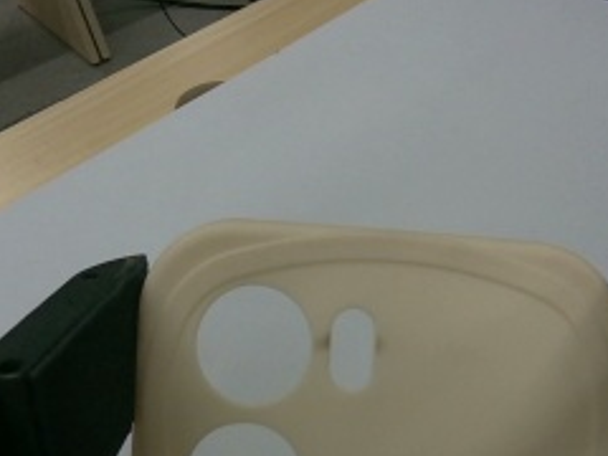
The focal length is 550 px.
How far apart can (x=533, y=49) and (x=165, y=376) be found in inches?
13.51

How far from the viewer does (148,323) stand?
0.089m

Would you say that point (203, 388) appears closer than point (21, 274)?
Yes

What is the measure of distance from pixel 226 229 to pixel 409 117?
250 millimetres

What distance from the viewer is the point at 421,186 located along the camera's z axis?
0.282m

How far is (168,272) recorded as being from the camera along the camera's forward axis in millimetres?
89

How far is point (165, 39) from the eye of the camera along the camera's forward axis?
1.649m

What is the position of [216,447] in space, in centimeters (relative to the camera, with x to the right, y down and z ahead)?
(-3.2, 8.1, 20.2)

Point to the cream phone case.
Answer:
(371, 396)

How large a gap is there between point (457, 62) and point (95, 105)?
24.6 centimetres

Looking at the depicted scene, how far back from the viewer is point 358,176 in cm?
29.0

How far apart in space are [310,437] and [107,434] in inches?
1.23

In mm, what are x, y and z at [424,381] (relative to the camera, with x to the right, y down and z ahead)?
(19, 25, 87)

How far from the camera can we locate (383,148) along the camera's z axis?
30.3cm

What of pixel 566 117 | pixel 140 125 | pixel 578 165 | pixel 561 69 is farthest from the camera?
pixel 140 125

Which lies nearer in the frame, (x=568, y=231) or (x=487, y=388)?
(x=487, y=388)

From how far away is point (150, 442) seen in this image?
0.293ft

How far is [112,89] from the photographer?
1.309ft
